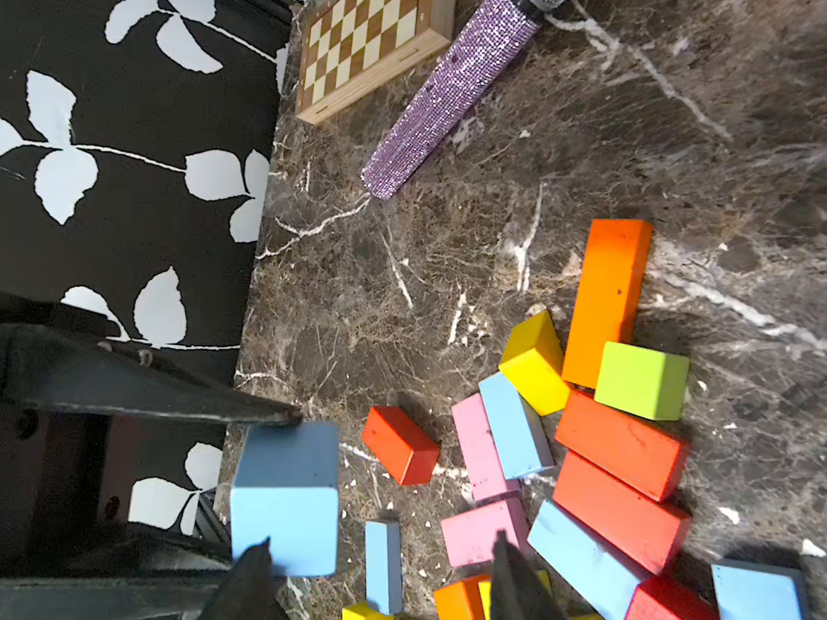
**Quick one: tapping the blue block seen at (283,491) to move it farther from the orange block seen at (621,238). right or left side, as seen in the image?**
right

**In a swap of the glittery purple bar and the blue block seen at (283,491), is the blue block seen at (283,491)'s trip across the image toward the left or right?**
right

**If sunlight bounced off a mirror at the orange block seen at (621,238) and landed on the glittery purple bar, which way in the frame would the reflected light travel, left or right?**
left

